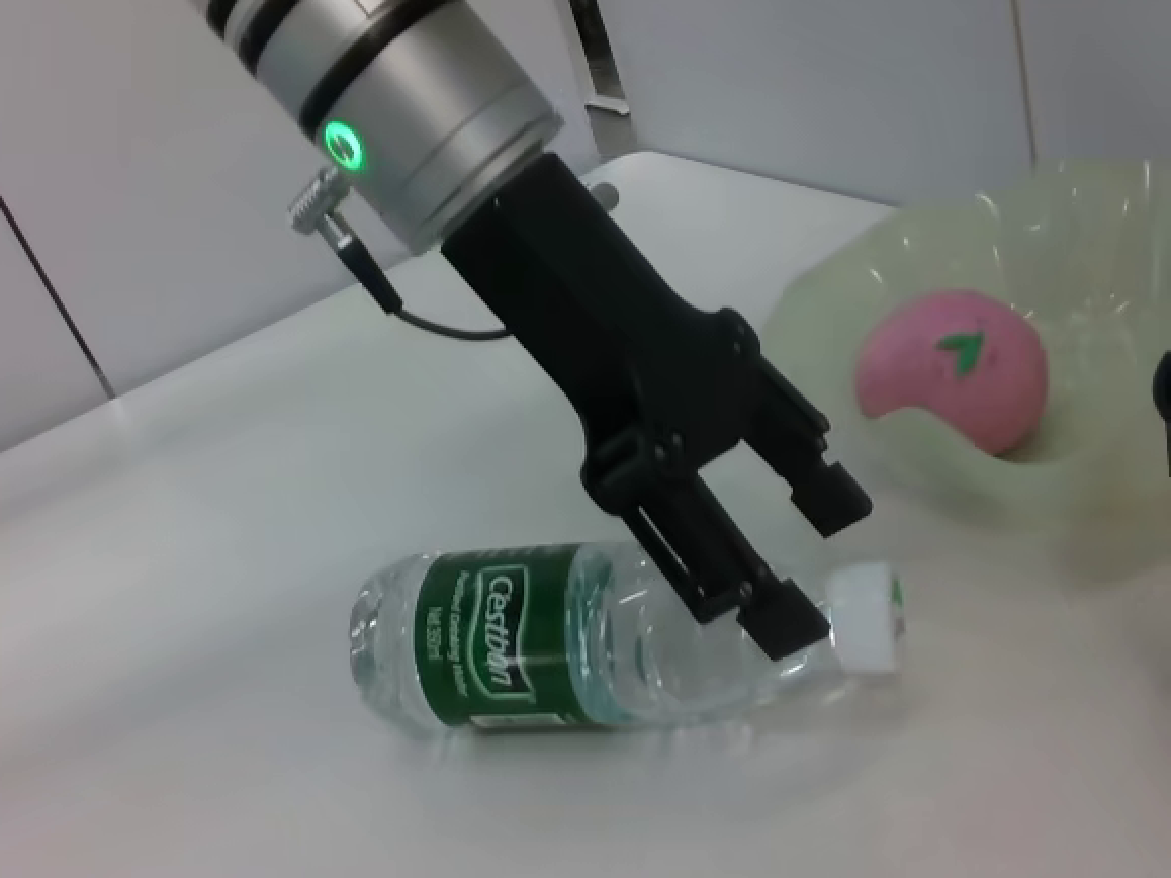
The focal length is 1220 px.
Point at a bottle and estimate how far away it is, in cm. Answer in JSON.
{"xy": [545, 636], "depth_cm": 38.5}
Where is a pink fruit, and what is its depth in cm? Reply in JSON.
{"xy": [953, 355], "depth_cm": 44.7}
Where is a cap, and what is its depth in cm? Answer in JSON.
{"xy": [862, 595], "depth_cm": 36.6}
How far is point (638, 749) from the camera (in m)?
0.402
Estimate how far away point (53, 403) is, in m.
0.840
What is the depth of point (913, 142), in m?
0.669
